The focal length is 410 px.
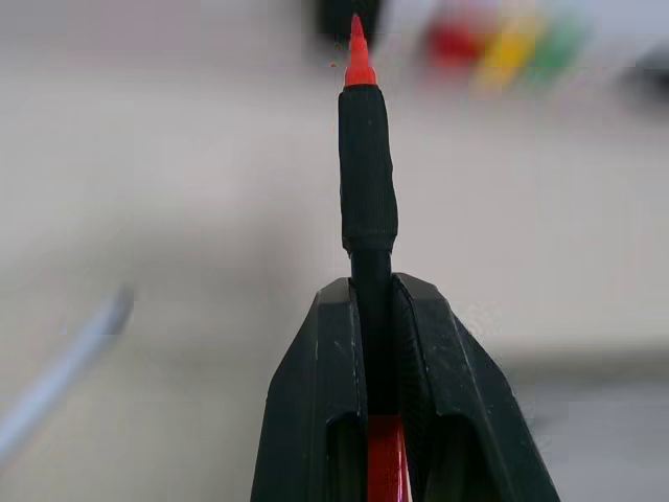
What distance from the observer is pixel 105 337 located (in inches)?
6.20

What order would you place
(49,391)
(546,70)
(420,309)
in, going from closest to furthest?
(420,309) → (49,391) → (546,70)

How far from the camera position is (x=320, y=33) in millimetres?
338

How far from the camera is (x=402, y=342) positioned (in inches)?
3.02

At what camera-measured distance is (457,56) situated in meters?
0.342

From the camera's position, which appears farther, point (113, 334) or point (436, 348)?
point (113, 334)

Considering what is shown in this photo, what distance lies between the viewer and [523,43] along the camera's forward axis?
0.343m

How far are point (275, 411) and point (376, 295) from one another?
36mm

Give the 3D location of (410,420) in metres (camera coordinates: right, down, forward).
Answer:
(0.012, 0.028, 0.068)

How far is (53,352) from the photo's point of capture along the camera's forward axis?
152 mm

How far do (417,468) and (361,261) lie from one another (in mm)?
42

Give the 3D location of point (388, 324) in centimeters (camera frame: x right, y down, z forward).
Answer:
(1.1, 1.5, 8.7)

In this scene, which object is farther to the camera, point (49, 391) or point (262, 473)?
point (49, 391)

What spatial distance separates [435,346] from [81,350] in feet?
0.469

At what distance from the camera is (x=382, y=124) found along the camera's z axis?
0.336 feet

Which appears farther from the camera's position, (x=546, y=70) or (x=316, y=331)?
(x=546, y=70)

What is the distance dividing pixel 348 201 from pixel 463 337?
0.134ft

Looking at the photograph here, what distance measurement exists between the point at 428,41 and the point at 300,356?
1.166 feet

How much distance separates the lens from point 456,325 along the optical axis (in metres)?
0.072

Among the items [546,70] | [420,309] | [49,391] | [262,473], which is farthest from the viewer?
[546,70]

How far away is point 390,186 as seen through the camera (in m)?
0.097

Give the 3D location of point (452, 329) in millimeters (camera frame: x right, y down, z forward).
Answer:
(20, 13, 71)

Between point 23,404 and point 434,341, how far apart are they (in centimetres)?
14.8
